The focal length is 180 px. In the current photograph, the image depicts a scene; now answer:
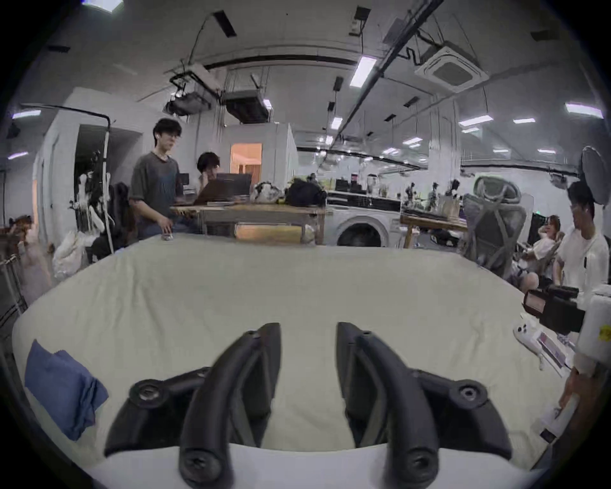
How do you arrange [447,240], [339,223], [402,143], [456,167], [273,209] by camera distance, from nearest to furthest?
[273,209]
[339,223]
[447,240]
[456,167]
[402,143]

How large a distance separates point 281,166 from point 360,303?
599.0 cm

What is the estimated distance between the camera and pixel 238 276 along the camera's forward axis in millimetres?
545

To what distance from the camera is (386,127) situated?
690.2cm

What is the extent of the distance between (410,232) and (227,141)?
20.499ft

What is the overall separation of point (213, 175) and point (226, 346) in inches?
58.94

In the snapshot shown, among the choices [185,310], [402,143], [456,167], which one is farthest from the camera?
[402,143]

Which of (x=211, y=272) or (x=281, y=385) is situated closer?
(x=281, y=385)

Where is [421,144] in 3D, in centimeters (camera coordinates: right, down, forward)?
(478.9, -414.9, 574.2)

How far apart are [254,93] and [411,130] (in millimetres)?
6185

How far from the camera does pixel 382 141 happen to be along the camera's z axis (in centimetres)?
729.6

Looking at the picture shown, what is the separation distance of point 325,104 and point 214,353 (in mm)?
8399

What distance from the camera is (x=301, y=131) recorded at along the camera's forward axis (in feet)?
22.913

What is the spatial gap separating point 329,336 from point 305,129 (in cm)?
843.8

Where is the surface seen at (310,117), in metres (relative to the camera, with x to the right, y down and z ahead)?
(0.200, -5.486, 6.587)

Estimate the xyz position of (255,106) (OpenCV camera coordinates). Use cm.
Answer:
(-140.8, -387.5, 397.9)

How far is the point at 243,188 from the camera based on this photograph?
132.5cm

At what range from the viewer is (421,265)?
0.737m

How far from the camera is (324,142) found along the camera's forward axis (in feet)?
23.596

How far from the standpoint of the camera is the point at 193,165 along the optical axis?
473.7cm

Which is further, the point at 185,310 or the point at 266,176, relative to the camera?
the point at 266,176

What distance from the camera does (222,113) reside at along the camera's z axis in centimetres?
466.0

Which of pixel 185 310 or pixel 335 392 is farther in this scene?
pixel 185 310
